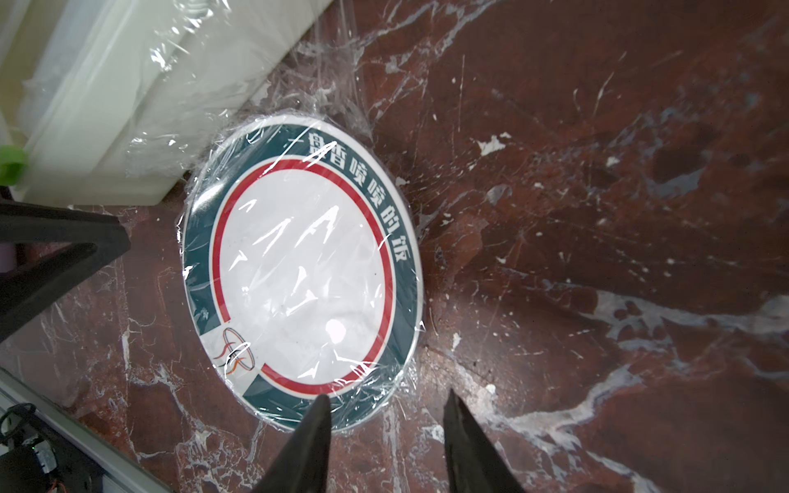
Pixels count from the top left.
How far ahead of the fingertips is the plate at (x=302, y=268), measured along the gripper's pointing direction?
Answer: 3.8 in more.
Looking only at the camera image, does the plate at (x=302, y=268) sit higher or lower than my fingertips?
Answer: In the camera image, the plate at (x=302, y=268) appears higher than the fingertips.
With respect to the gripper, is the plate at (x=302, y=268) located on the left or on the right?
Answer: Left for the plate at (x=302, y=268).
